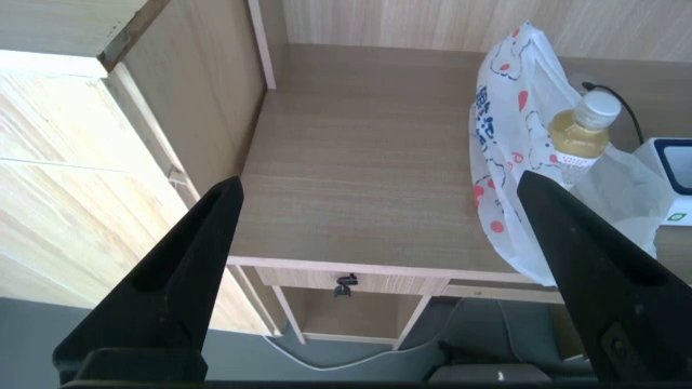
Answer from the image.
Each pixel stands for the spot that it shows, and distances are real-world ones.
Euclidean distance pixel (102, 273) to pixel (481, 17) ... 83.3cm
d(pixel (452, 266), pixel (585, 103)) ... 22.4cm
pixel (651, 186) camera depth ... 43.7cm
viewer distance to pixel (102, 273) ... 67.9cm
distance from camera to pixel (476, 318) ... 106.4cm
